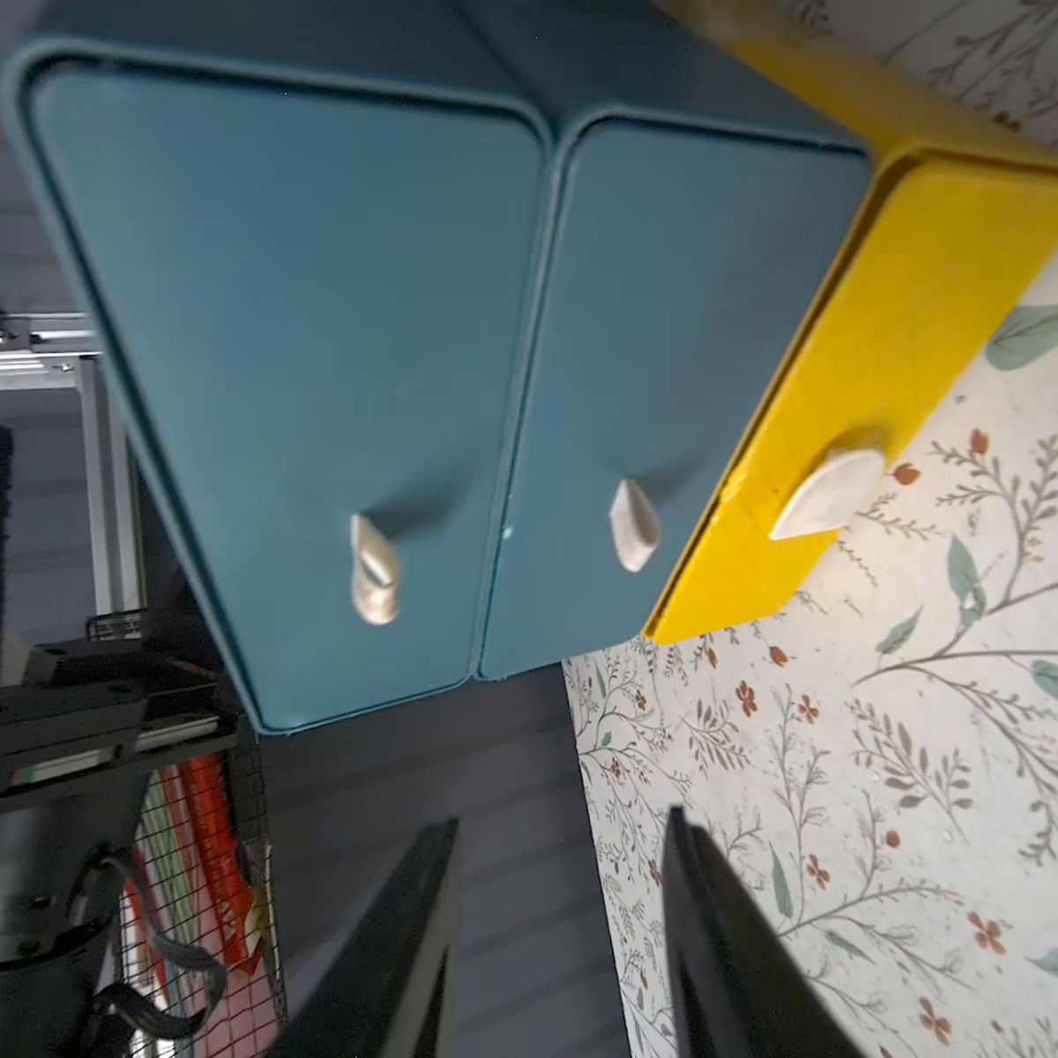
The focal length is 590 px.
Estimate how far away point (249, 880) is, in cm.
38.4
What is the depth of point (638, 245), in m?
0.118
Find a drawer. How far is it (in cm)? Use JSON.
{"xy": [301, 211], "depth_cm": 9.4}
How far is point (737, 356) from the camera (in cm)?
15.0
